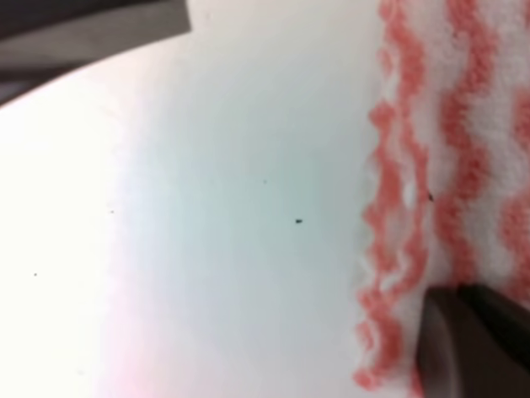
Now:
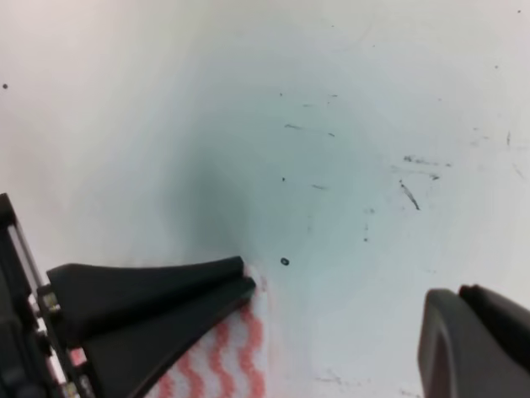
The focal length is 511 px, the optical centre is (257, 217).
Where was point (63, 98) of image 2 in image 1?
out of view
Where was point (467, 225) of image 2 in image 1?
out of view
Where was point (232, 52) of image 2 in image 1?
out of view
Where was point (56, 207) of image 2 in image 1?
out of view
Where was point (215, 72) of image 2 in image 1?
out of view
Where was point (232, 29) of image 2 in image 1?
out of view
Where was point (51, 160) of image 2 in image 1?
out of view
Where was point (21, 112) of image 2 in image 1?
out of view
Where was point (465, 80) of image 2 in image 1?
out of view
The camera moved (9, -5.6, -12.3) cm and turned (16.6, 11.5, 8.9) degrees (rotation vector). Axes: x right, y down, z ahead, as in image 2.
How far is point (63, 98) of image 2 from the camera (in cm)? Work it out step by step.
Same point in image 1: out of view, so can't triangulate
Depth ≈ 25.6 cm
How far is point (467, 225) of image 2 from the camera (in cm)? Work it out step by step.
Same point in image 1: out of view, so can't triangulate
Depth ≈ 20.7 cm
